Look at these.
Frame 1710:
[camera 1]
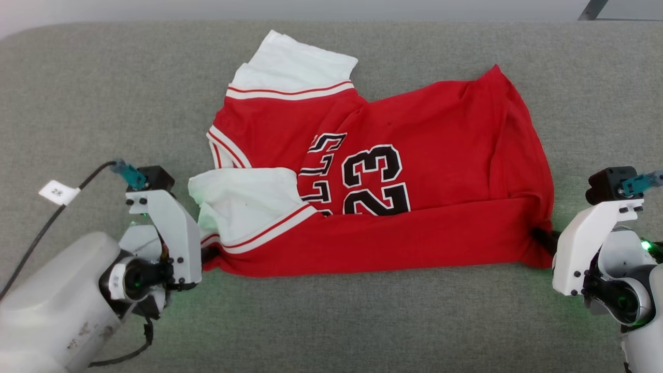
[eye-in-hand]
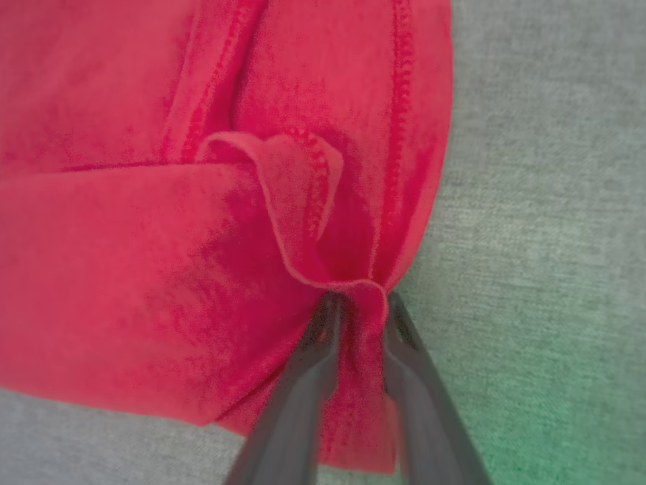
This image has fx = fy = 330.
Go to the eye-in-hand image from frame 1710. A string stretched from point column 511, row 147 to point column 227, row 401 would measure 107 mm.
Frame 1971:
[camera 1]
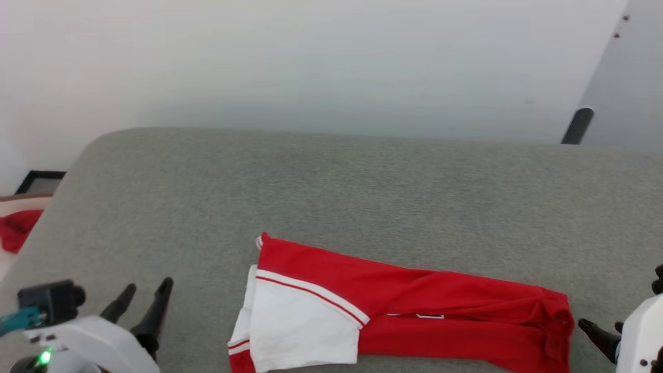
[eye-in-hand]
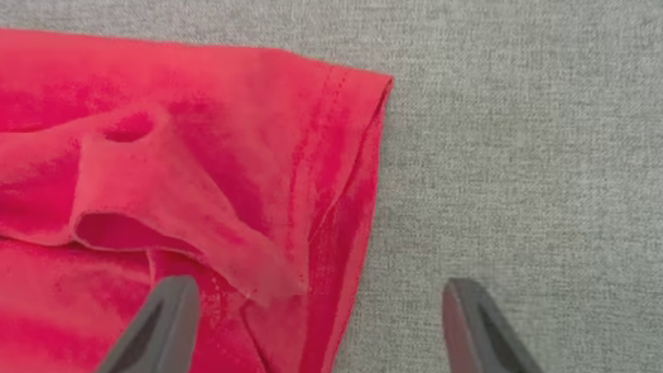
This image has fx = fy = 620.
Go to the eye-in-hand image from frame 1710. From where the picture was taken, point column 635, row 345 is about 74 mm away.
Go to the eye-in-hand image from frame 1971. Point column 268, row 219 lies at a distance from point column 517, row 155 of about 75 mm.
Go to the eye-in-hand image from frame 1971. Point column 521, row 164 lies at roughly 180 mm from the camera.
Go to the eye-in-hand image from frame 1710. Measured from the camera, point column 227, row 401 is 100 mm away.
